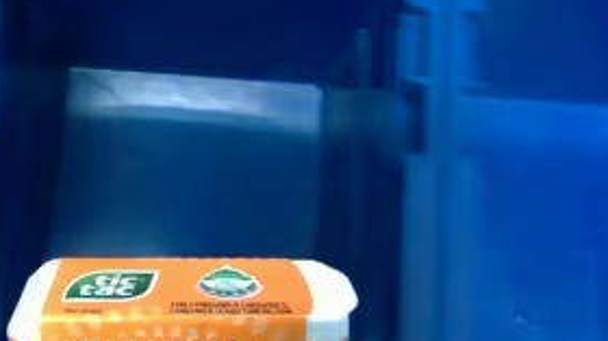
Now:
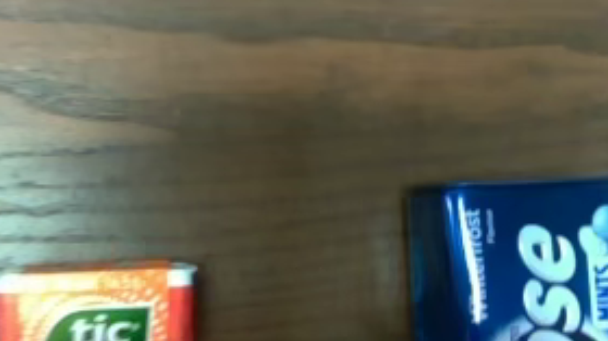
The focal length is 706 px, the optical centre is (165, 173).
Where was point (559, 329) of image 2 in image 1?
out of view
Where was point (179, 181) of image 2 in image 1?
out of view
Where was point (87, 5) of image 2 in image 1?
out of view
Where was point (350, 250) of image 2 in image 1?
out of view
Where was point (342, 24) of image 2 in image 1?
out of view
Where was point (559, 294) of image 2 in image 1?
out of view
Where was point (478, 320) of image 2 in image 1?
out of view
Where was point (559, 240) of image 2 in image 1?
out of view
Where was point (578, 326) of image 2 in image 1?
out of view
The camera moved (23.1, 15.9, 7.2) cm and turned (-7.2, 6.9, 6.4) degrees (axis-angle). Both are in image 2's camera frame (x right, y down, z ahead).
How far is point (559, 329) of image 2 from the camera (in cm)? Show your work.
Same point in image 1: out of view, so can't triangulate
Depth: about 12.8 cm
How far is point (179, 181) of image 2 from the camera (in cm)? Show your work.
Same point in image 1: out of view, so can't triangulate
Depth: about 15.0 cm
